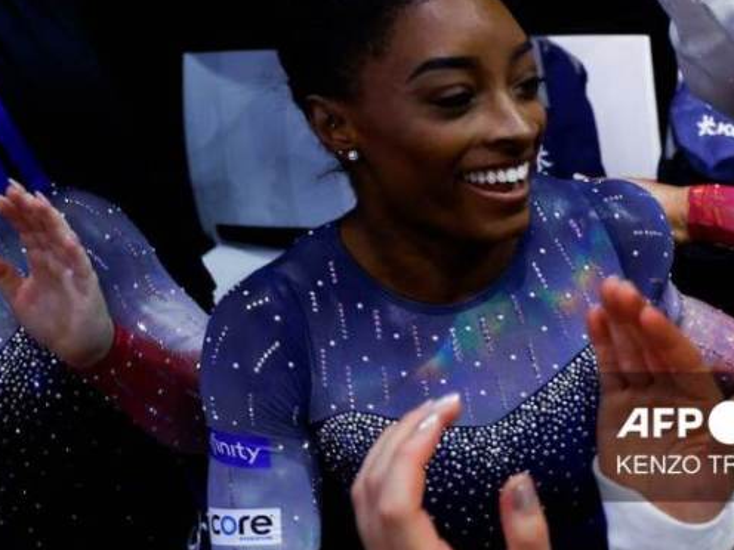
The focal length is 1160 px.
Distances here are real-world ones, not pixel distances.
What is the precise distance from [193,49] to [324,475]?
34 centimetres

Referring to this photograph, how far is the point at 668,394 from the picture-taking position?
2.53 feet

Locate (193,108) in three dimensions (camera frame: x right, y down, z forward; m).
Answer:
(-0.13, -0.13, 0.92)

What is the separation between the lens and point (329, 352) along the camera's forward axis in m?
0.89

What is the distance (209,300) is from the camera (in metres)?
0.97

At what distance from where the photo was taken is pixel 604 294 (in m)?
0.71

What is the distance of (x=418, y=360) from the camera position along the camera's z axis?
0.88 metres

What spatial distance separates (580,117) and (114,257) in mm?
380

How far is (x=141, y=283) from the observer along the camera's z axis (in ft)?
3.11

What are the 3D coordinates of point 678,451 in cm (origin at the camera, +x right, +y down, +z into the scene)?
(22, 12, 78)

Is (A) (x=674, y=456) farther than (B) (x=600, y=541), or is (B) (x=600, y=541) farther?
(B) (x=600, y=541)

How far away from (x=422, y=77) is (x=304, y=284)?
0.62ft

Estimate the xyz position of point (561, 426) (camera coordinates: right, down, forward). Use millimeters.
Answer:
(151, 118, 886)

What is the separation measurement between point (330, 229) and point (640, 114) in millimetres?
256

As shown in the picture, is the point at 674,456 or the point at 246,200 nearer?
the point at 674,456

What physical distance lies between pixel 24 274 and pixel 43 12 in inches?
7.8

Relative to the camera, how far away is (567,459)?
0.89 metres

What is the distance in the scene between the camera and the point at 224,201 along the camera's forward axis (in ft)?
3.10

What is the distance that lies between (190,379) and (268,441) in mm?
98

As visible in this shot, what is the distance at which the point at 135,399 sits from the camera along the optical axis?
3.17 feet
